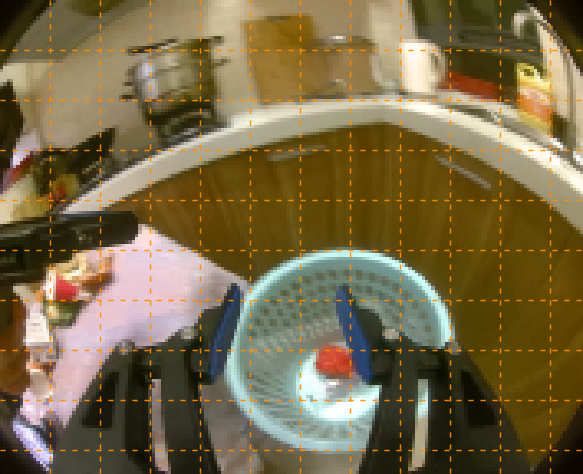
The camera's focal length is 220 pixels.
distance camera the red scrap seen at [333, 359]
approximately 14.9 inches

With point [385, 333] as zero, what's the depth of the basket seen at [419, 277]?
approximately 7.2 inches

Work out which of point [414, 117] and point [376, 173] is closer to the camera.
point [414, 117]

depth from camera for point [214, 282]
approximately 12.2 inches

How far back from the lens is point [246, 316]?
approximately 10.9 inches

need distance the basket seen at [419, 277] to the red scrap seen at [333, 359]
approximately 9.3 inches

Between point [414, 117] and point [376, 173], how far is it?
approximately 9.0 inches

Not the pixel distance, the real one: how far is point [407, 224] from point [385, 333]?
approximately 23.4 inches

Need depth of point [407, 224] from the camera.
approximately 23.0 inches

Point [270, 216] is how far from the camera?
approximately 23.0 inches

